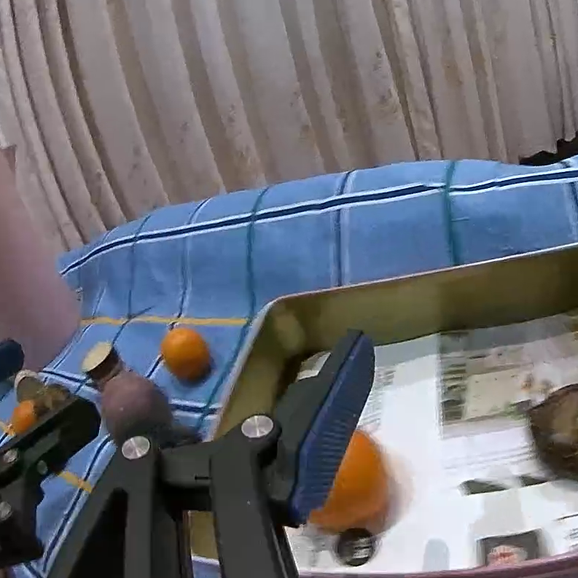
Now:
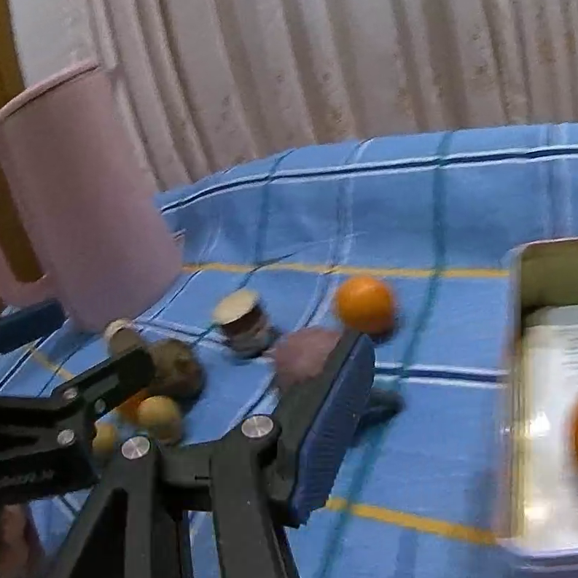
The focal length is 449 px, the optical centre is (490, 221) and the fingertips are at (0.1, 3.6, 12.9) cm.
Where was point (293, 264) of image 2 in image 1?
[151, 316]
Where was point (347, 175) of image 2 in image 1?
[187, 234]
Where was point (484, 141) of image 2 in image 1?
[289, 194]
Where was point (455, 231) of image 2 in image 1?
[262, 281]
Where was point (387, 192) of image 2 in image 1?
[214, 248]
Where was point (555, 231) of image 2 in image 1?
[338, 278]
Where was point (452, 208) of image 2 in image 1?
[260, 260]
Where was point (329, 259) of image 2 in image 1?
[176, 310]
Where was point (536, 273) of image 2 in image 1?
[292, 324]
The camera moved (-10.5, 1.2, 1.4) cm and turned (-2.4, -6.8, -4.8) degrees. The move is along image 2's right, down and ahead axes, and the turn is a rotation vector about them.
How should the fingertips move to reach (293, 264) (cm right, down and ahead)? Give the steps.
Match in image 1: (151, 316)
Lens distortion: too large to triangulate
Estimated depth: about 30.7 cm
Right of the camera: about -14.5 cm
Down from the camera: about 3.2 cm
From the fingertips = (right, down, depth) - fingertips = (-14.5, 3.2, 30.7) - (0.1, 3.6, 12.9) = (-14.6, -0.4, 17.8) cm
If I closed now, would that point be between the fingertips? no
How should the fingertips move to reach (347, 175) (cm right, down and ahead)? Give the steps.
Match in image 1: (187, 234)
Lens distortion: too large to triangulate
Estimated depth: about 32.3 cm
Right of the camera: about -10.7 cm
Down from the camera: about -3.4 cm
From the fingertips = (right, down, depth) - fingertips = (-10.7, -3.4, 32.3) - (0.1, 3.6, 12.9) = (-10.8, -7.0, 19.4) cm
If I closed now, would that point be between the fingertips? no
